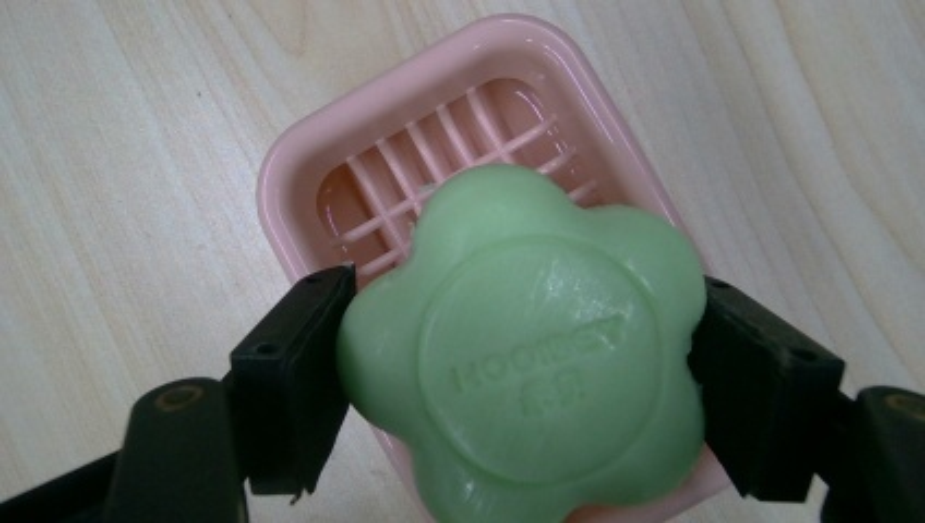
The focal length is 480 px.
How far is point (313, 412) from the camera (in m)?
0.07
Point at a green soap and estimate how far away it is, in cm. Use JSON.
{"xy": [515, 341], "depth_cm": 7.0}
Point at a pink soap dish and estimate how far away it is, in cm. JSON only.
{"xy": [496, 99], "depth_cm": 12.6}
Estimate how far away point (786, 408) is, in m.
0.07
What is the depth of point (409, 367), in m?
0.07
